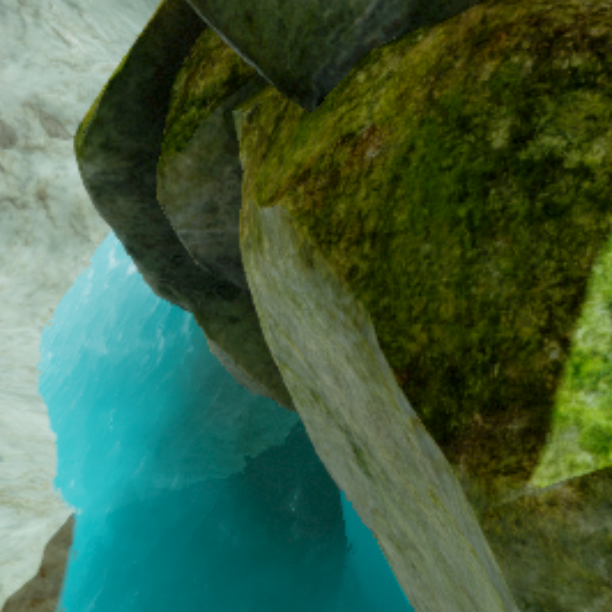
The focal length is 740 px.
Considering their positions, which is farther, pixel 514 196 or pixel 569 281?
pixel 514 196

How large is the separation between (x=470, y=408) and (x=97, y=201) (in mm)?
7419

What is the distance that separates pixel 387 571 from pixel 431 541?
300 inches

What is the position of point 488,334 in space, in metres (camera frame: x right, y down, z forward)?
(0.78, 0.14, 3.40)

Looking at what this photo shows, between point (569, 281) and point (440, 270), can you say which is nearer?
point (569, 281)

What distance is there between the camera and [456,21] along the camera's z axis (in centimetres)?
399

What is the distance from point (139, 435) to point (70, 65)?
22.4 meters

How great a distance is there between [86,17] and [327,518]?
104 feet

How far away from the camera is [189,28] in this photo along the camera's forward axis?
8885 millimetres

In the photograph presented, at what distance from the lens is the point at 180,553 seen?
17.3 m

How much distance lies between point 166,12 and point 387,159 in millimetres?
5939

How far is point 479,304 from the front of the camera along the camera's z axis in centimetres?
346

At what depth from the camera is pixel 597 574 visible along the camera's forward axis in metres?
2.98

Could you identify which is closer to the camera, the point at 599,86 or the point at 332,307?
the point at 599,86

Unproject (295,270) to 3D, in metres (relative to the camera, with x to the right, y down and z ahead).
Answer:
(-0.09, -0.21, 4.61)

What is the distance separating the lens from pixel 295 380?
20.5ft

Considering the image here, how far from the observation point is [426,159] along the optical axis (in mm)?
3807

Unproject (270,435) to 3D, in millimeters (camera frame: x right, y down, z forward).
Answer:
(-1234, 4160, 23093)

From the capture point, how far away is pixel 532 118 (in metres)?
3.49

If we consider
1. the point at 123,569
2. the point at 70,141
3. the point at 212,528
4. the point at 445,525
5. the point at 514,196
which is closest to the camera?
the point at 514,196

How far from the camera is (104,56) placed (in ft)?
125

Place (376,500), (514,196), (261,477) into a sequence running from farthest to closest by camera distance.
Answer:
(261,477) → (376,500) → (514,196)

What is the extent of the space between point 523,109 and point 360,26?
5.07 ft
